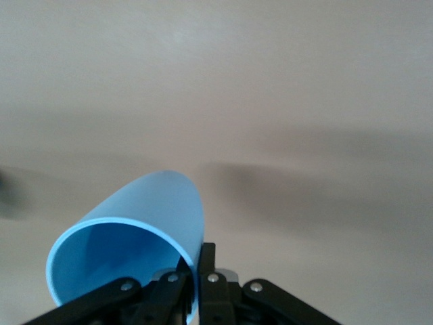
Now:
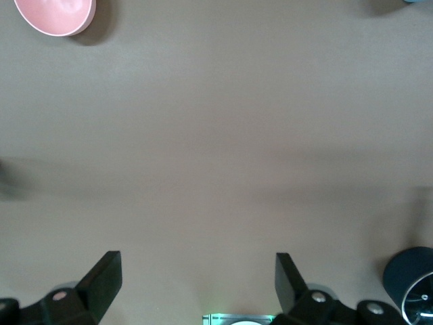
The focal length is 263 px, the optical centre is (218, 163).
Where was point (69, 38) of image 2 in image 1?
out of view
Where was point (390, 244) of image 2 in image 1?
out of view
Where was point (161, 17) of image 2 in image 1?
out of view
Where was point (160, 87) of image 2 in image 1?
[250, 70]
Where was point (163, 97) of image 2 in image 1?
[252, 90]
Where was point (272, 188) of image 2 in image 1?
[421, 263]
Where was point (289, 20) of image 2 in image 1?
out of view
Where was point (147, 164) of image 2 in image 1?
[209, 199]
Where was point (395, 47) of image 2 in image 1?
out of view
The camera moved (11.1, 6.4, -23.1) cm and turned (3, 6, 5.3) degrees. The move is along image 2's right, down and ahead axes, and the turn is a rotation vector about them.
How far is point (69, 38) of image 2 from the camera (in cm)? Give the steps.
In image 1: out of view, so can't triangulate
Depth by eye ≈ 50.5 cm
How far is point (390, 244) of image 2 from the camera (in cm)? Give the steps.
In image 1: out of view, so can't triangulate
Depth by eye ≈ 60.1 cm
